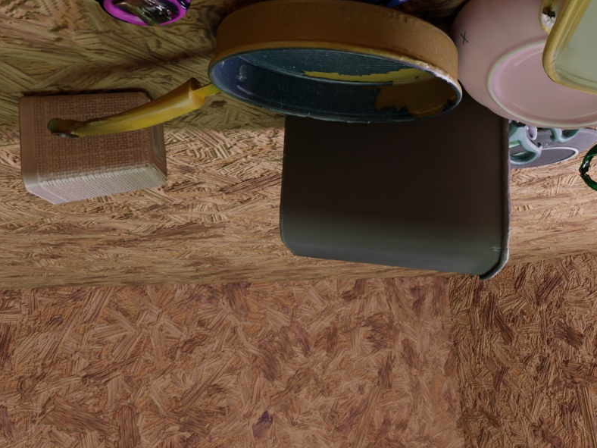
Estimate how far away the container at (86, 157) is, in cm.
66.7
